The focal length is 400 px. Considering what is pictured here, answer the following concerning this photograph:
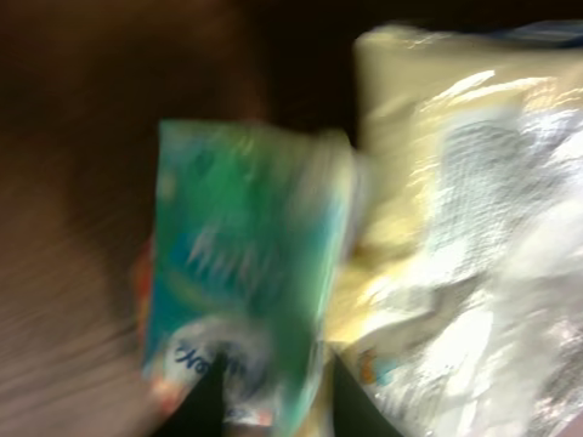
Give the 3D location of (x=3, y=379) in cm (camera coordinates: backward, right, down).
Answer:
(-17.2, -13.1, 7.3)

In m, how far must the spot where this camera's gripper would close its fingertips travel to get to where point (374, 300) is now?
0.059

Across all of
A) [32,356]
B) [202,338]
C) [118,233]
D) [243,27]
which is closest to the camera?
[202,338]

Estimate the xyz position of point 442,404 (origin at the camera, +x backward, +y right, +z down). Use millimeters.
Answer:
(-154, 58, 72)

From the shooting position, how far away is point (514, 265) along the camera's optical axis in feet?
0.443

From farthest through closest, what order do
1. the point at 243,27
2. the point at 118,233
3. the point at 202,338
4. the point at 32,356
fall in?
the point at 32,356, the point at 118,233, the point at 243,27, the point at 202,338

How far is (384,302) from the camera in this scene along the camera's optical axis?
5.69 inches

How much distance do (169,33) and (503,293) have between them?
0.472ft

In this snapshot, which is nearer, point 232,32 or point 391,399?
point 232,32

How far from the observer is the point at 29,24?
0.116 meters

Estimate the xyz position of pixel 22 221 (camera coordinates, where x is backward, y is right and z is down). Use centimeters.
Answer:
(-14.2, -10.0, 0.1)

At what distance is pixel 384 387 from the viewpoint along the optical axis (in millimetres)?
153

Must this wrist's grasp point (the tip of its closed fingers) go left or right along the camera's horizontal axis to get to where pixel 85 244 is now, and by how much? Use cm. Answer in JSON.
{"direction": "left", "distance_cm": 7.6}

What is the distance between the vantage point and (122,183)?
14.0 cm

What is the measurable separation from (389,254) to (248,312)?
0.049 m

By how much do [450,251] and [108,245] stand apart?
0.406ft

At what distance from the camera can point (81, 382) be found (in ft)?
0.585

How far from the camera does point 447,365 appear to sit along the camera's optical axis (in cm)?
15.1

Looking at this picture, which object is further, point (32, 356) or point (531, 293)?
point (32, 356)

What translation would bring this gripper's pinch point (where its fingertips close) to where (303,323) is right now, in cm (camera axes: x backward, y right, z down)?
(0.2, 0.7, -1.0)

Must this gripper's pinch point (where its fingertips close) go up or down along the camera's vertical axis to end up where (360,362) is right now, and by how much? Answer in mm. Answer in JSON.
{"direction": "down", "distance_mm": 21}

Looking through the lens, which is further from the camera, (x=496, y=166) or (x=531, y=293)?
(x=531, y=293)

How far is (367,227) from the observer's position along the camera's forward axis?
0.116 metres

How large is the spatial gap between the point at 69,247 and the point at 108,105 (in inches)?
2.31

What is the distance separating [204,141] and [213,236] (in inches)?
0.91

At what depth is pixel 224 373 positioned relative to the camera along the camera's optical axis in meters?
0.079

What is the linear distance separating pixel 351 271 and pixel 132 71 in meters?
0.097
